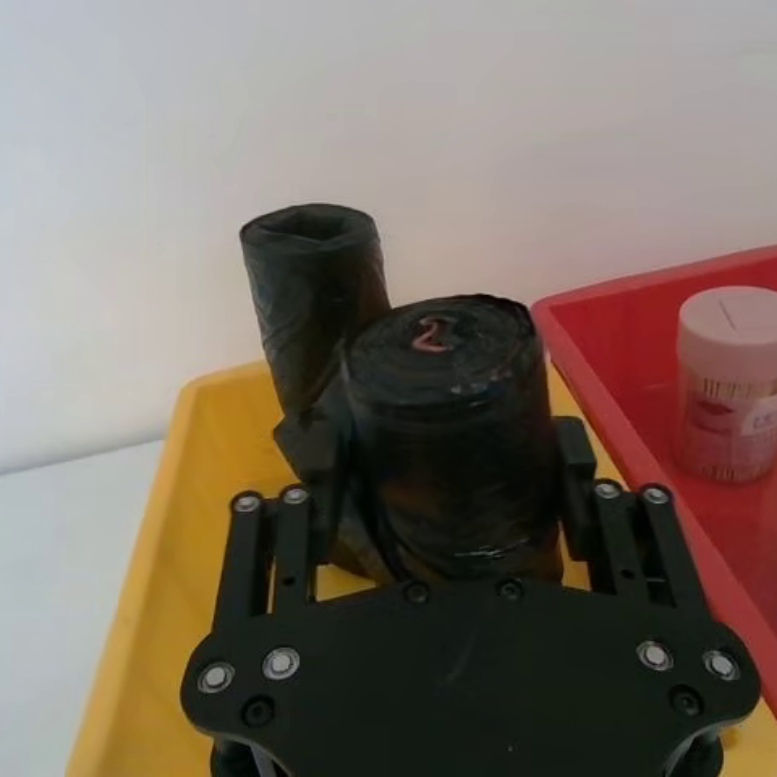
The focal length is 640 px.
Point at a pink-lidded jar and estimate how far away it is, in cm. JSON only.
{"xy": [740, 332], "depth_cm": 26.6}
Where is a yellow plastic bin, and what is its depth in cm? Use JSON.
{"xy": [219, 454], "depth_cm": 34.4}
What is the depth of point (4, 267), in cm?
34.6
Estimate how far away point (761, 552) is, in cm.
27.8
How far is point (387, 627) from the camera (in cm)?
11.2
